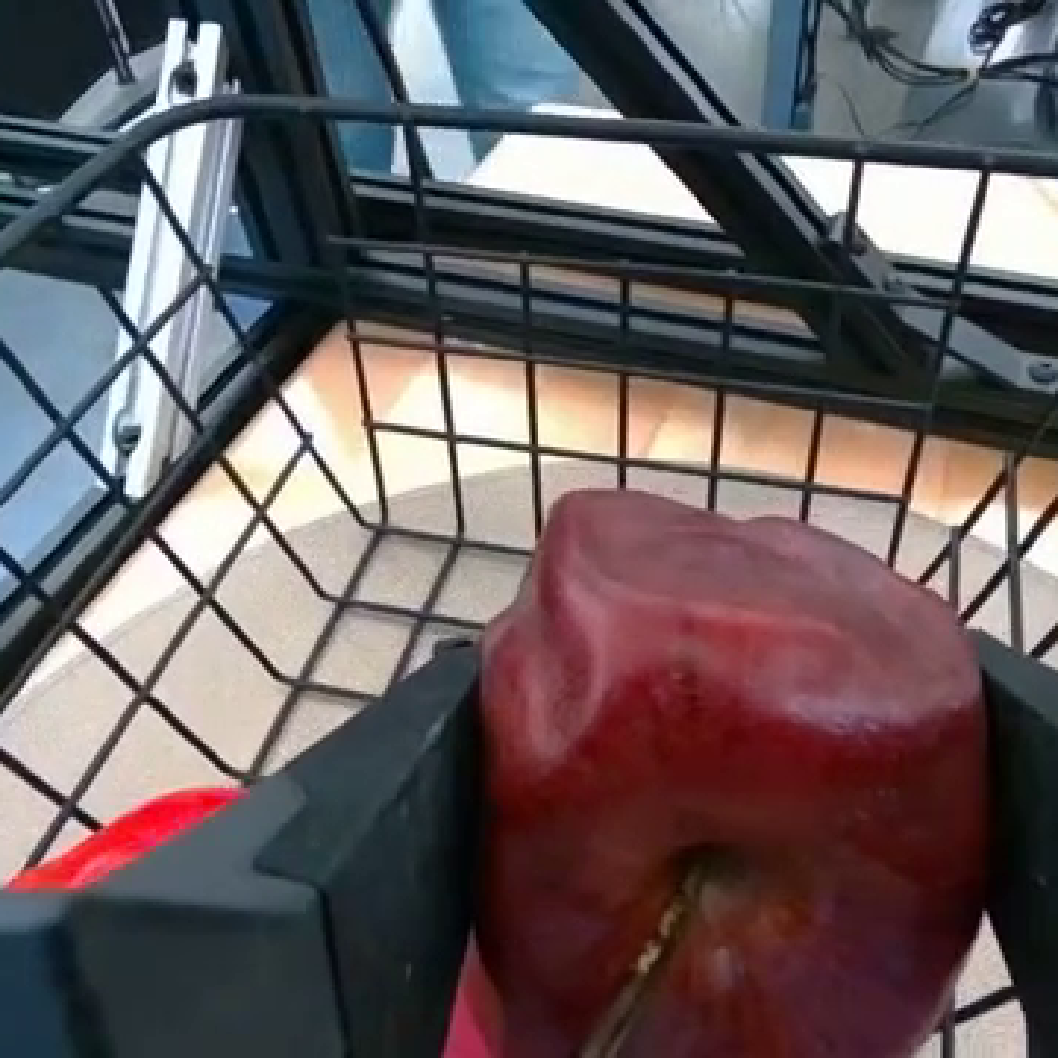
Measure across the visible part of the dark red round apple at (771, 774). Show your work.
Actual size ≈ 4.7 cm
Edge pixels: (486, 774), (985, 774)
Size in the image = 985 - 486 = 499 px
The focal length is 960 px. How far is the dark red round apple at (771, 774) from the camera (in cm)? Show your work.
Depth = focal length × actual size / size in the image = 960 × 4.7 / 499 = 9.0 cm
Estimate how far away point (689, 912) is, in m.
0.09
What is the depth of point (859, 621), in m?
0.09
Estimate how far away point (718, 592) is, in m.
0.09
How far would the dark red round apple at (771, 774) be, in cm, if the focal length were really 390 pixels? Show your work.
Depth = focal length × actual size / size in the image = 390 × 4.7 / 499 = 3.7 cm
